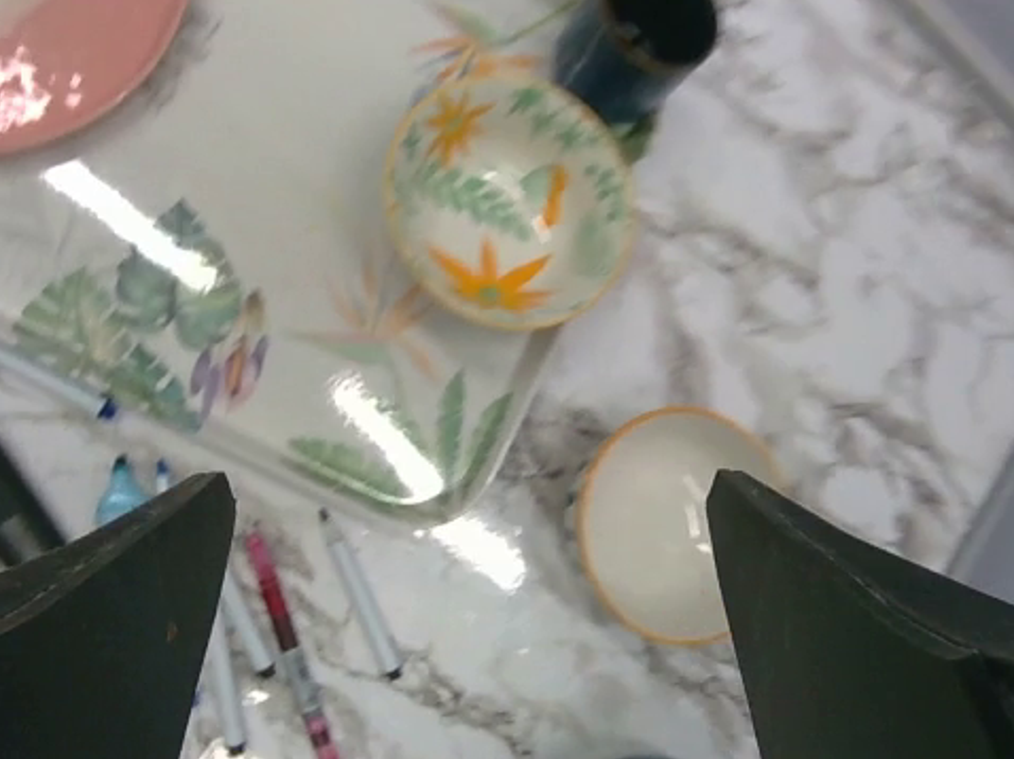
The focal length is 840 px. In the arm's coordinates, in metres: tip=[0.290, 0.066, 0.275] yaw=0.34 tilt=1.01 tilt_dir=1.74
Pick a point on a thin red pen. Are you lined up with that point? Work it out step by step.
Thin red pen: at (306, 690)
Spot straight below the gripper: (346, 488)
Error right in the picture ≈ -0.017 m
Error up in the picture ≈ -0.093 m
Picture right, in the arm's axes = (cos(yaw), sin(yaw)) = (cos(0.34), sin(0.34)) = (0.943, 0.333)
Picture up, in the arm's axes = (-sin(yaw), cos(yaw)) = (-0.333, 0.943)
Move = error right · picture right + error up · picture up = -0.017 · (0.943, 0.333) + (-0.093) · (-0.333, 0.943) = (0.015, -0.093) m
Goal = tip + move = (0.290, 0.066) + (0.015, -0.093) = (0.305, -0.027) m
Distance to move = √(0.015² + (-0.093)²) = 0.094 m
Lined up (within 0.02 m)? 0.094 ≥ 0.02, so no
